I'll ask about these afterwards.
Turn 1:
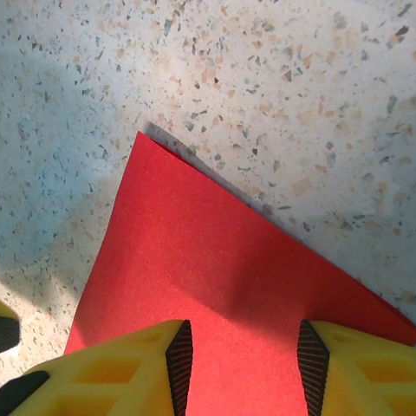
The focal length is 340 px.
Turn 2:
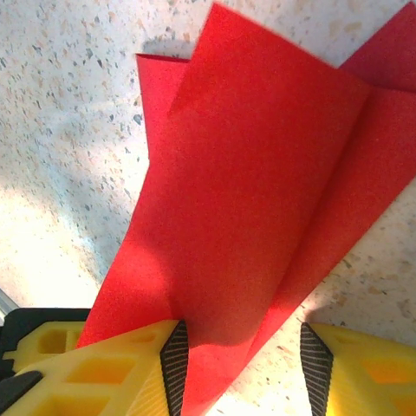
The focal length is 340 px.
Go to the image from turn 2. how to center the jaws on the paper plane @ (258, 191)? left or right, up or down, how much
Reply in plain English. 0.002 m to the right and 0.046 m up, roughly.
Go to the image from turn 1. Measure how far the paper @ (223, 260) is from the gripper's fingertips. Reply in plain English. It measures 0.023 m.
